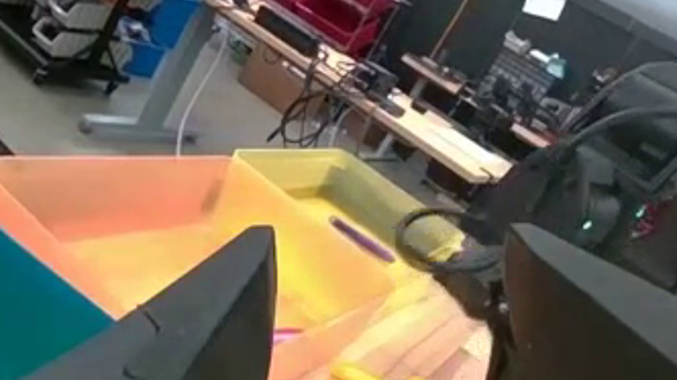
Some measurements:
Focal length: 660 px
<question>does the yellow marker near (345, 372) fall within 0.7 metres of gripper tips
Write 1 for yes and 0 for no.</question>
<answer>1</answer>
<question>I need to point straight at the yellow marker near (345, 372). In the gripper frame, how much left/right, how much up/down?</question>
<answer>left: 0.004 metres / down: 0.265 metres</answer>
